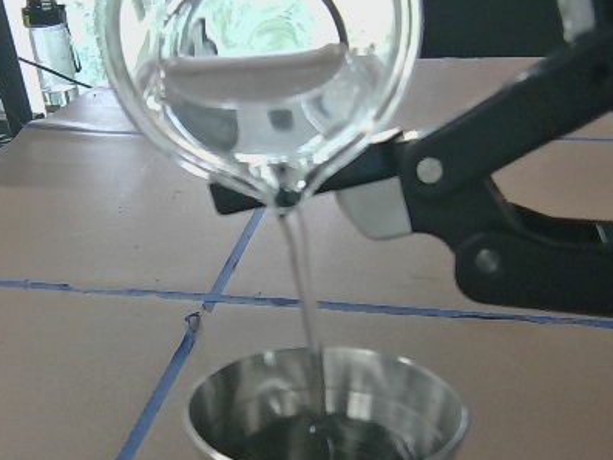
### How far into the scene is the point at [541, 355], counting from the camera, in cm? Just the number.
50.6

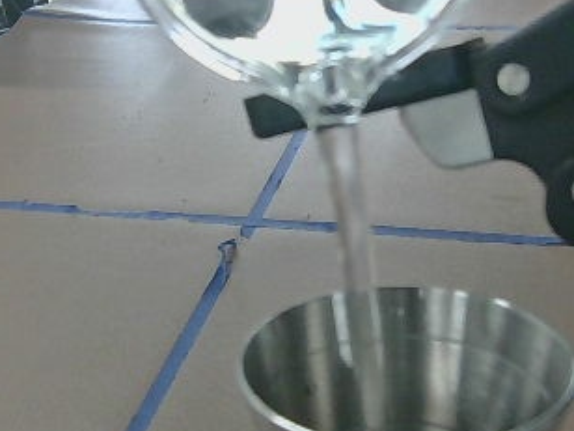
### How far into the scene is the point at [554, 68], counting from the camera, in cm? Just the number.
16.0

